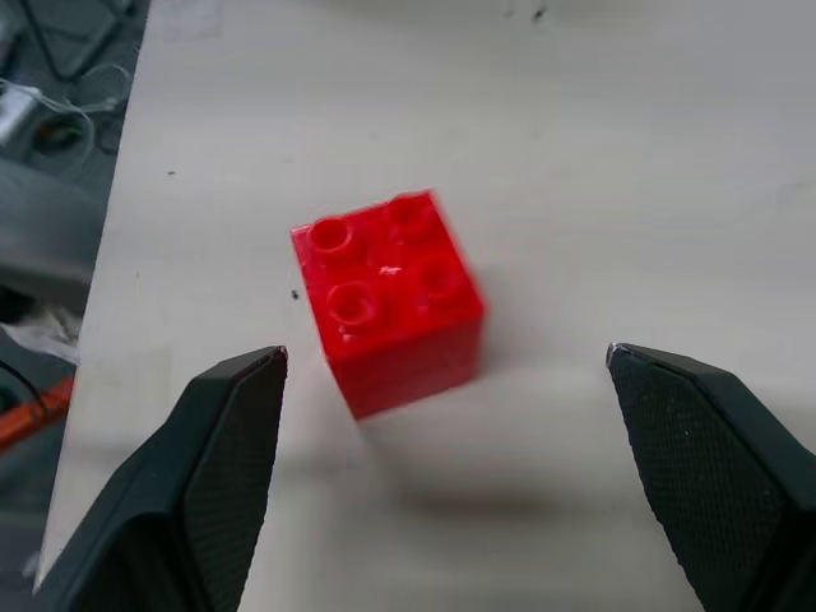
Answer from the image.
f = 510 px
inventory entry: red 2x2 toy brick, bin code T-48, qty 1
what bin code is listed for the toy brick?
the bin code listed is T-48.

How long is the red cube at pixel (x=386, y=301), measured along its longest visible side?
4.4 cm

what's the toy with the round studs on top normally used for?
building things

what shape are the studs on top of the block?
they're round.

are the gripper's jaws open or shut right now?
the jaws are open.

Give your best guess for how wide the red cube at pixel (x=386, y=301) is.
3.0 cm

